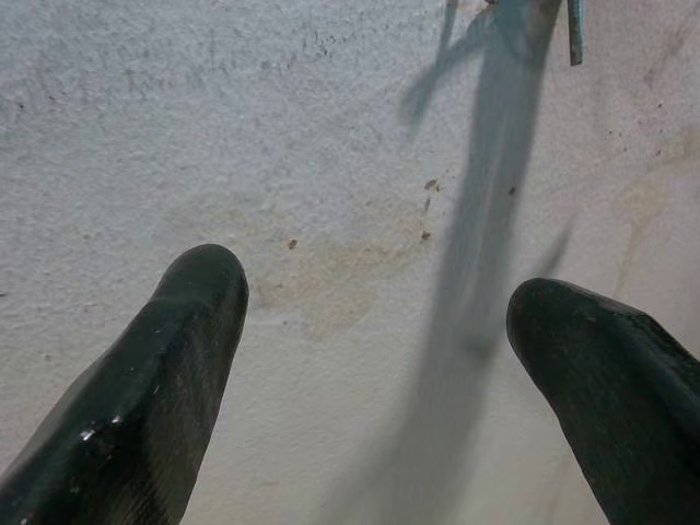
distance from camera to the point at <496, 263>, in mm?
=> 244 mm
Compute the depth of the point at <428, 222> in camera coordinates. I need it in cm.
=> 20.7 cm
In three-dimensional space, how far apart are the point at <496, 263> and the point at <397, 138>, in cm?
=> 10.3 cm
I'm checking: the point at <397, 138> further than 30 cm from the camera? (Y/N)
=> N
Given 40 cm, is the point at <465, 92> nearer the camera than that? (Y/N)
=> Y
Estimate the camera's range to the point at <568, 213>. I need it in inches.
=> 9.8 in
